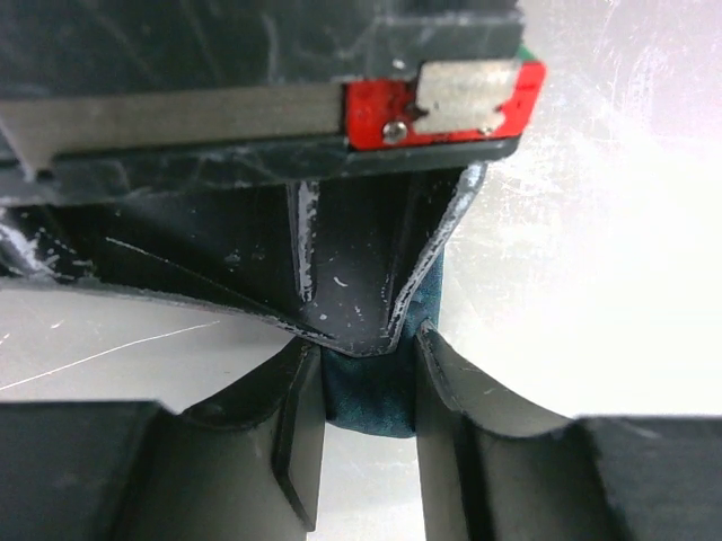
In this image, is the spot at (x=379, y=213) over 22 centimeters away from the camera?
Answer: no
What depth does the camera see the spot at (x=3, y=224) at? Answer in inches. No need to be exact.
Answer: 2 inches
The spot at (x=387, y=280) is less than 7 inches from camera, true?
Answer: yes
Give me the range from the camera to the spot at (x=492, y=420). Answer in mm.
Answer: 67 millimeters
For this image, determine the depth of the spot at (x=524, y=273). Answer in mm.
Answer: 150 millimeters
